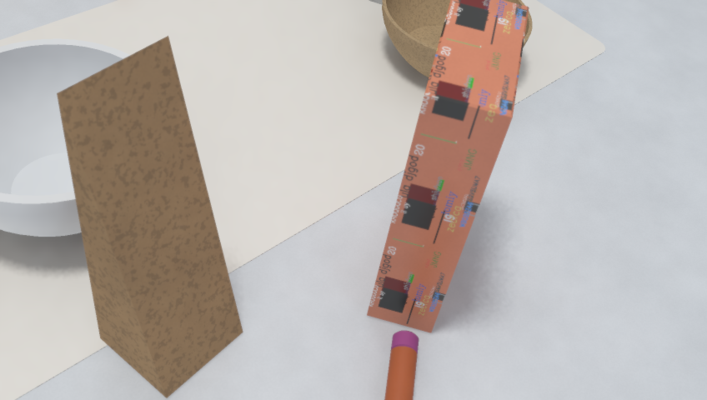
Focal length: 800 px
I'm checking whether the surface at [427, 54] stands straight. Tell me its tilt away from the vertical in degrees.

12

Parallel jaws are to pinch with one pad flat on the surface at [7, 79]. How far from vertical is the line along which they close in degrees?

76

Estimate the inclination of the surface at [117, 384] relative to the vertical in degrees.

90

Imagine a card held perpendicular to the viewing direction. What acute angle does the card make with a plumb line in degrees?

47

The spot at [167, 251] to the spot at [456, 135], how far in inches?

4.7

